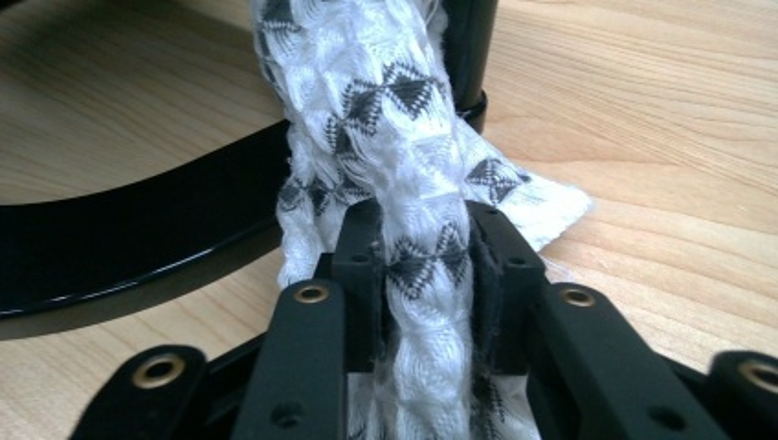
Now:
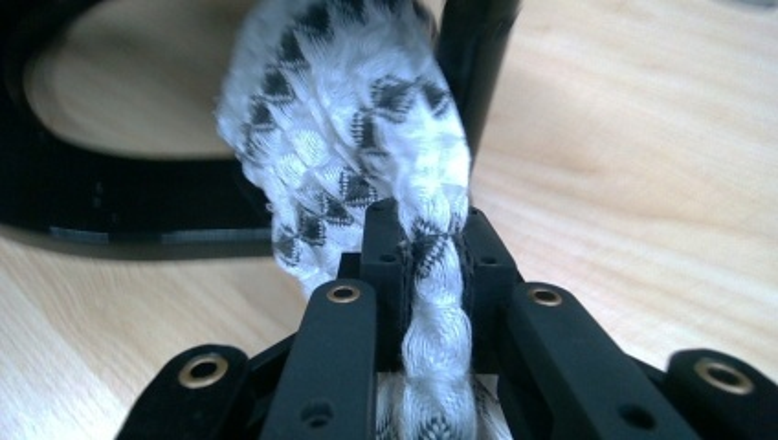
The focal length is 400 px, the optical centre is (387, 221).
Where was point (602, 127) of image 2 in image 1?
[514, 69]
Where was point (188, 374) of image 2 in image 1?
on the gripper
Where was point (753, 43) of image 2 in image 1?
out of view
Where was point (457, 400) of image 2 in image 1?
moved
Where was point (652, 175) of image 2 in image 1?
[566, 113]
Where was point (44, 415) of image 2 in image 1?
out of view
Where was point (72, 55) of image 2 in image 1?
out of view
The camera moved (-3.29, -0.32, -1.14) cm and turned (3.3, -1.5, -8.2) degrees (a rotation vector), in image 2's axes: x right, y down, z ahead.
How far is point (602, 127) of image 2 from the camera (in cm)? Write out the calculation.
In image 1: (514, 69)
Lens distortion: small
With the camera's turn undone = (514, 69) rotated by (-3.3, 1.5, 8.2) degrees = (542, 114)
Parallax in x = 542 - 602 = -60 px
Pixels from centre = 542 - 387 = 155 px
Depth = (focal length × move right - pixels from centre × move ahead) / parallax = (400 × (-3.29) - 155 × (-1.14)) / (-60) = (-1316 - (-176.7)) / (-60) = -1139.3 / (-60) = 19.0 cm
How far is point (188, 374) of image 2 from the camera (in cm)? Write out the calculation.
In image 1: it moves with the camera, so can't triangulate
Estimated depth ≈ 5.8 cm
